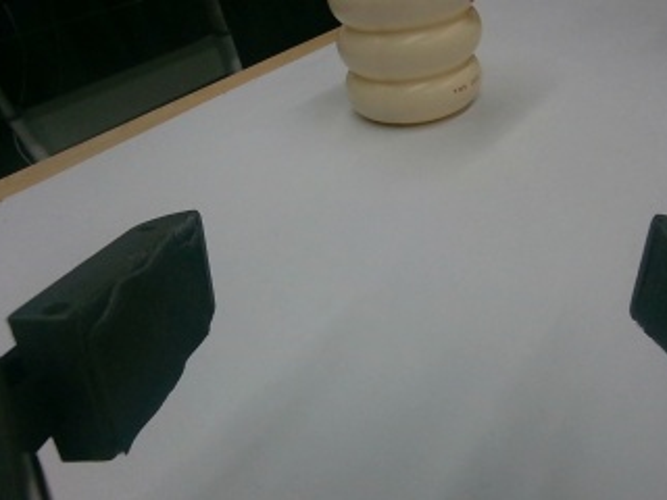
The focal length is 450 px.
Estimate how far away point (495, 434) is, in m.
0.150
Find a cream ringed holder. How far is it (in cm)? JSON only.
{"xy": [409, 57], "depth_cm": 29.2}
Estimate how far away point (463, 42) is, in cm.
29.8
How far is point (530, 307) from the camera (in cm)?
19.0
